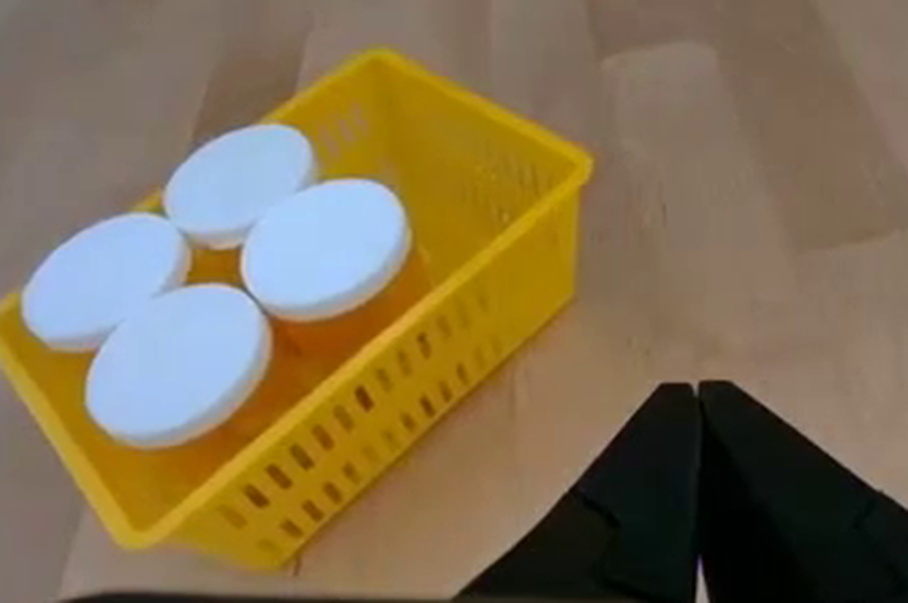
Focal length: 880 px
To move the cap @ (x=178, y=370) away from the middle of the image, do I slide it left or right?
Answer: Left
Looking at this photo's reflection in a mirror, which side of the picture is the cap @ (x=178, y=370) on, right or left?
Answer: Right
